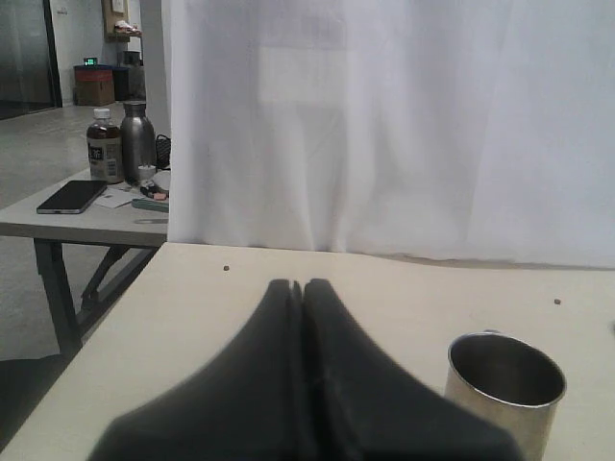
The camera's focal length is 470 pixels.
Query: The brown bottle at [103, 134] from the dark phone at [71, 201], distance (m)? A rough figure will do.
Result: 0.18 m
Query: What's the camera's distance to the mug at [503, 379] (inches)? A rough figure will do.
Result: 16 in
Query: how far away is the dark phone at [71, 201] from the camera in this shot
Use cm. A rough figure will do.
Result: 88 cm
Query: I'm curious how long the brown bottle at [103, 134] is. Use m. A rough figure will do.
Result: 0.15 m
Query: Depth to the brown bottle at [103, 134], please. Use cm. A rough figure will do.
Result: 99 cm
